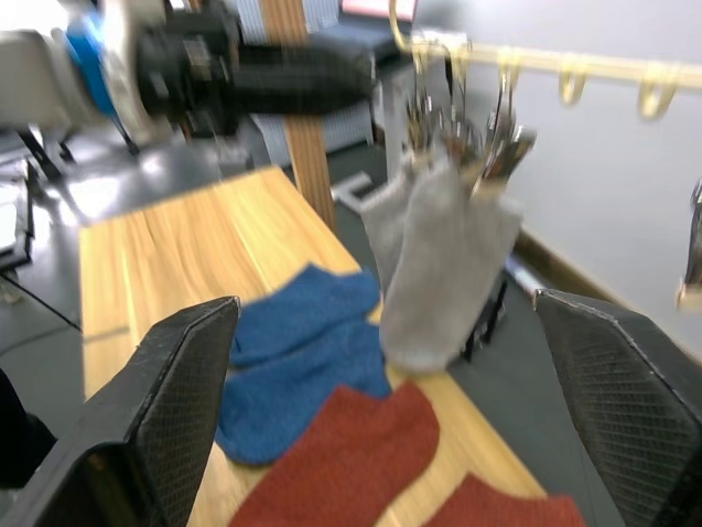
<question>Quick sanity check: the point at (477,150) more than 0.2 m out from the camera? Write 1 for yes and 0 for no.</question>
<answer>1</answer>
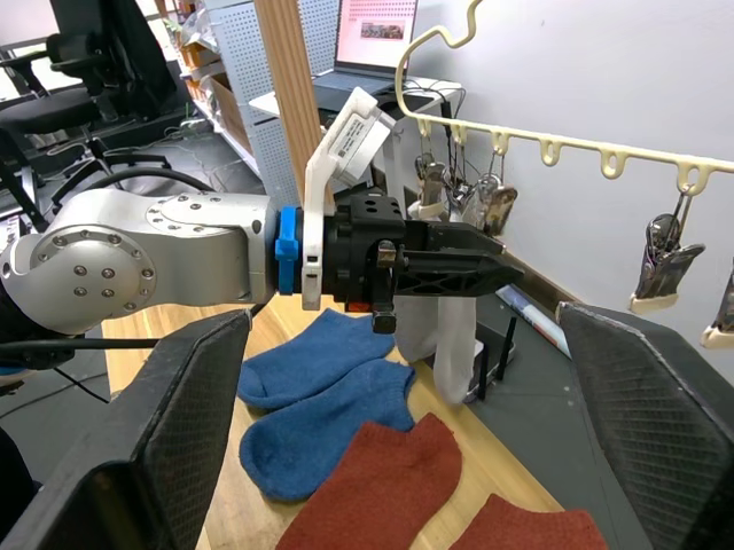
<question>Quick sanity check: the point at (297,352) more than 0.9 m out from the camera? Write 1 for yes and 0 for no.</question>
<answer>0</answer>
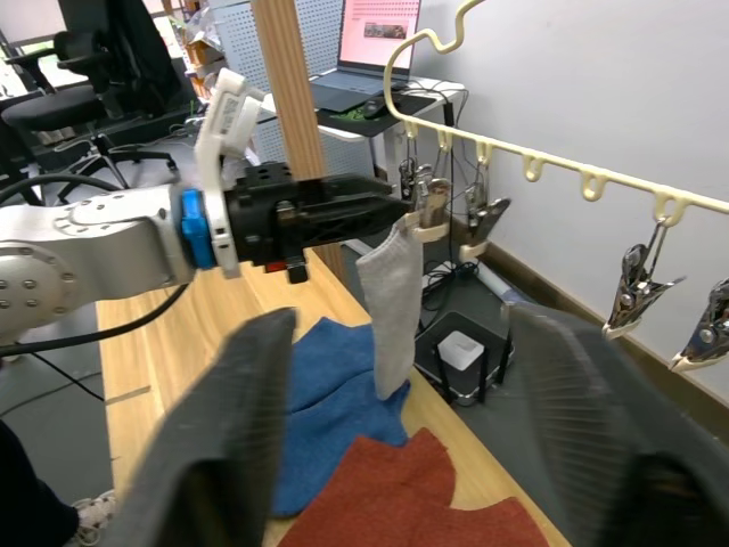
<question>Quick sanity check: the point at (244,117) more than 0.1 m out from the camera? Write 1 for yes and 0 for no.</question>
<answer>1</answer>
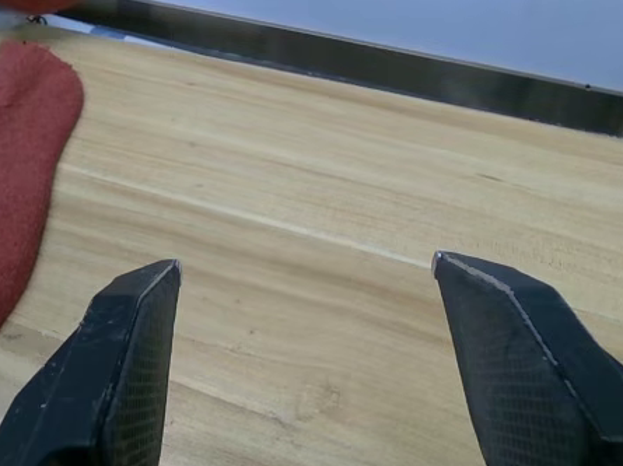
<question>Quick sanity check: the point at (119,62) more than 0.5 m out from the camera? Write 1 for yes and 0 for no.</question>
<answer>0</answer>
